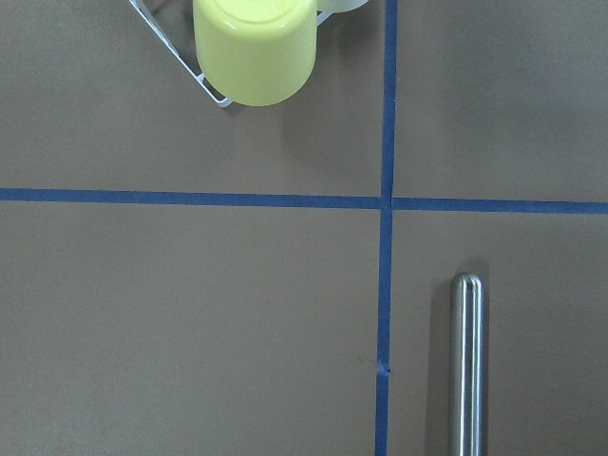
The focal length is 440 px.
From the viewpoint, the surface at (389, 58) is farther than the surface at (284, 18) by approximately 156 millimeters.
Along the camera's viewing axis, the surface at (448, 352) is 361 millimeters out.
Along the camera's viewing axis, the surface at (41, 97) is 356 millimeters out.
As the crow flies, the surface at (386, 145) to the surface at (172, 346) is 238 millimeters.
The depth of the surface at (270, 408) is 360 millimeters.
